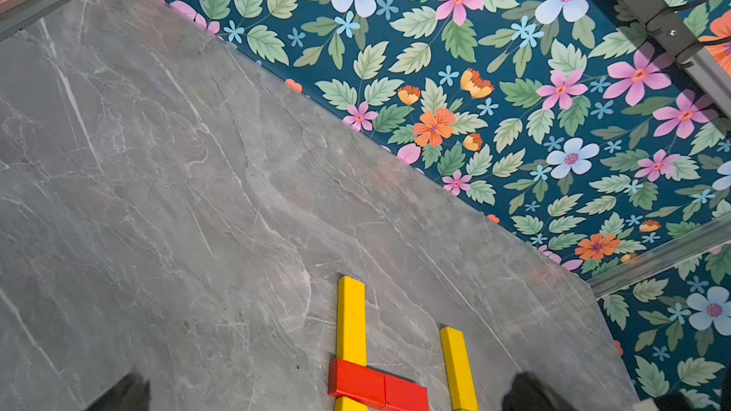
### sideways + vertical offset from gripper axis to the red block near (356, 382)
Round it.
2 centimetres right / 24 centimetres down

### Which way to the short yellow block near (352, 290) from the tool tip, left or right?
right

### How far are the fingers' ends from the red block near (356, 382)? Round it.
about 30 centimetres

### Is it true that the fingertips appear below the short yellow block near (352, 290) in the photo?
yes

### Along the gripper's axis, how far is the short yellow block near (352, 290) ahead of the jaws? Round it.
about 26 centimetres

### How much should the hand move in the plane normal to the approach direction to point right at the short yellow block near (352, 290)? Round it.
2 centimetres right / 21 centimetres down

